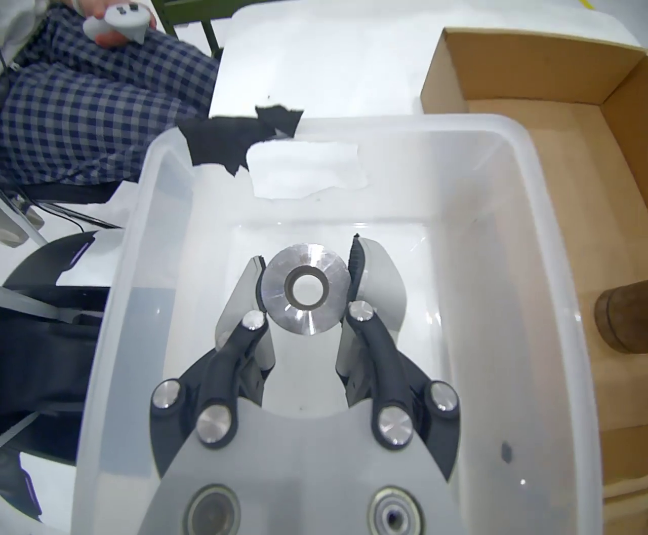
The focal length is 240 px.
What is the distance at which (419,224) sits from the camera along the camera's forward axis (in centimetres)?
20.2

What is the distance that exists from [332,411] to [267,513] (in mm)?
139

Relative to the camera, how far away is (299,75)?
0.898 ft

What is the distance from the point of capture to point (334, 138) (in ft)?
0.415

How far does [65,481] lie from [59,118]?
706 mm

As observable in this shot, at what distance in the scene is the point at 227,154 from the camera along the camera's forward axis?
0.140m

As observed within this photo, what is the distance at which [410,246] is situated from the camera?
198 mm

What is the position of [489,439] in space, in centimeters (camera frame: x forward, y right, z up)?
(12.1, 9.6, -9.7)

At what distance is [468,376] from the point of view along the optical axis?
0.147m

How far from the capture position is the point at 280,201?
18.7cm

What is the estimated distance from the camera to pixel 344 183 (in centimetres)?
16.3

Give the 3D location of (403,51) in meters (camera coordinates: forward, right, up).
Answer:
(0.272, 0.108, 0.246)

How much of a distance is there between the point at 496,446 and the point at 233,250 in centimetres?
21.8

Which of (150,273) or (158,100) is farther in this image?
(158,100)

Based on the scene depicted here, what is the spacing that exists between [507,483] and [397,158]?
0.176 m

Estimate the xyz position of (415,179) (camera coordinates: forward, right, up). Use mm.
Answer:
(155, 66, 52)

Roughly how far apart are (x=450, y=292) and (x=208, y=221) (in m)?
0.208

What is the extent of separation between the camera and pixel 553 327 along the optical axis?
88 millimetres

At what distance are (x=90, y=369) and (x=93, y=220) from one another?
355 millimetres

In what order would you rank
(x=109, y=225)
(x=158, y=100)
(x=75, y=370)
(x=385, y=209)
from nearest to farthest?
(x=385, y=209) → (x=158, y=100) → (x=75, y=370) → (x=109, y=225)

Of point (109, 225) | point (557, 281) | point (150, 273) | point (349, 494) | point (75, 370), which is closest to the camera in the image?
point (349, 494)

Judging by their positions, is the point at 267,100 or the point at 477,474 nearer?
the point at 477,474
